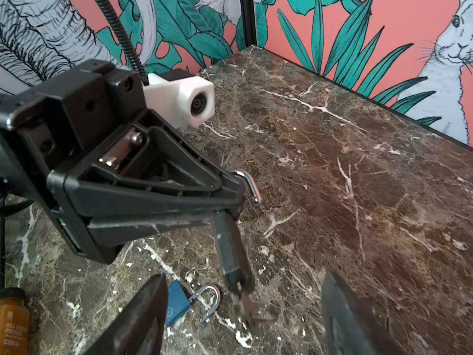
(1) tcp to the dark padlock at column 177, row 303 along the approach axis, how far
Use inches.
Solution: 5.2 in.
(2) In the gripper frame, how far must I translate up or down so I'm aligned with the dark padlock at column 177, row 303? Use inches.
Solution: Down by 8.5 in.
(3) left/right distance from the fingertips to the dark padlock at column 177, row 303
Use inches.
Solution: Left by 3.1 in.
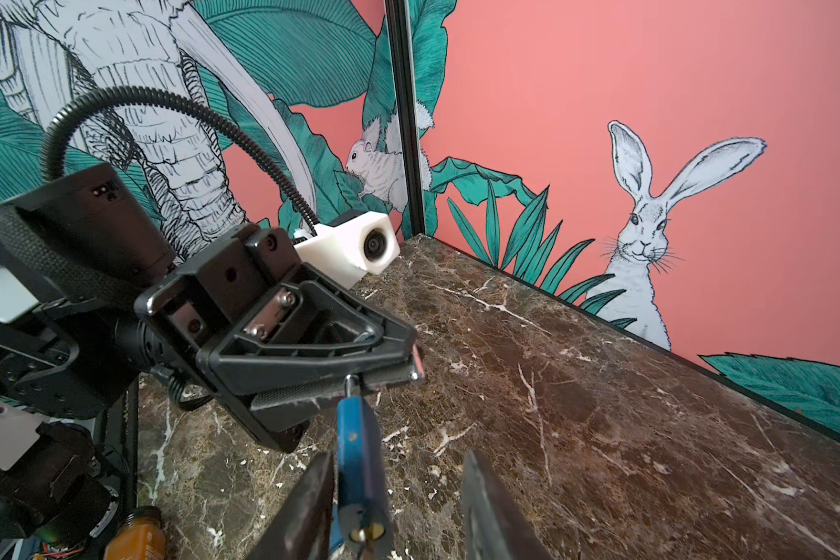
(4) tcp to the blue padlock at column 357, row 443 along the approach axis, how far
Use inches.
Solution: 0.3 in.
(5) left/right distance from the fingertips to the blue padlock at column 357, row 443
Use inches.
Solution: Left by 0.4 in.
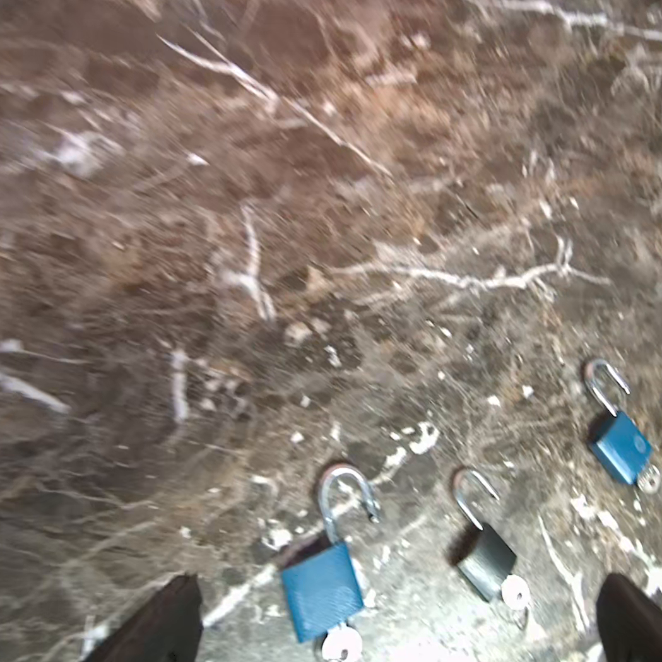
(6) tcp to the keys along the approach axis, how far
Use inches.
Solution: 3.0 in.
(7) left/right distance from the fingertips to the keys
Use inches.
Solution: Left by 1.0 in.
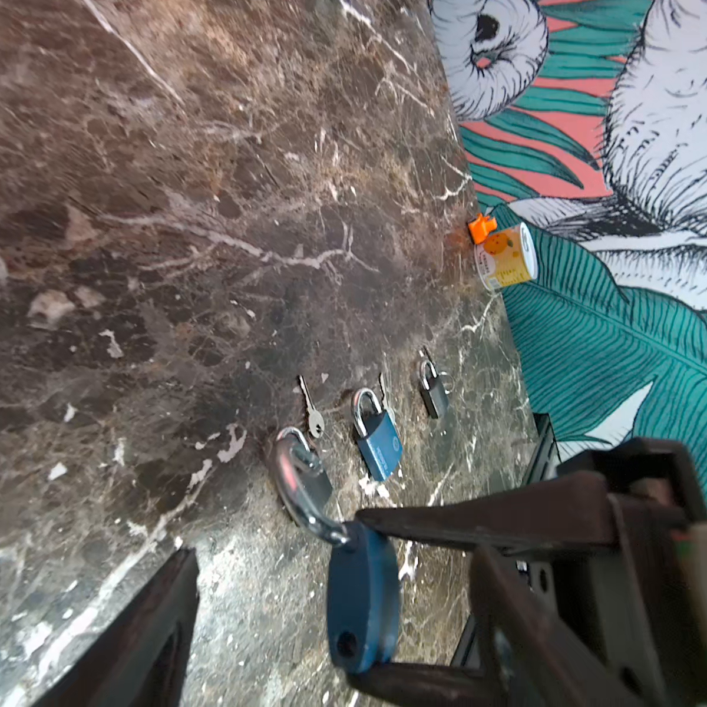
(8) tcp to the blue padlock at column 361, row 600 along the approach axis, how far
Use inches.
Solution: 0.5 in.
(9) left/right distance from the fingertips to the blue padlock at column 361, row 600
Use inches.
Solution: Right by 0.4 in.
